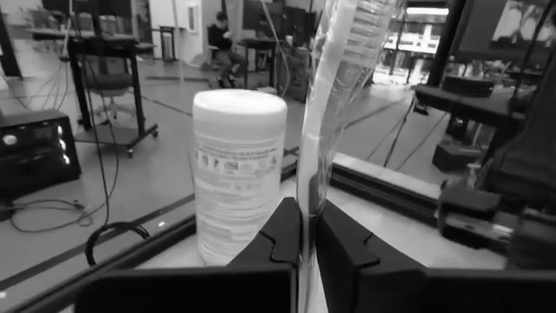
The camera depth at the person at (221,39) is 4.50m.
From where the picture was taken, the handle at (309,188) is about 0.09m away.
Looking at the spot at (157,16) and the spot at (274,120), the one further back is the spot at (157,16).
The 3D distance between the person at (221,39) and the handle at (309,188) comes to 4.91m.
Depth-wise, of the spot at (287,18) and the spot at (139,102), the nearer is the spot at (139,102).
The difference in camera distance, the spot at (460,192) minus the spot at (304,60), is -3.98m.
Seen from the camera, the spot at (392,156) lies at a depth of 2.97m.
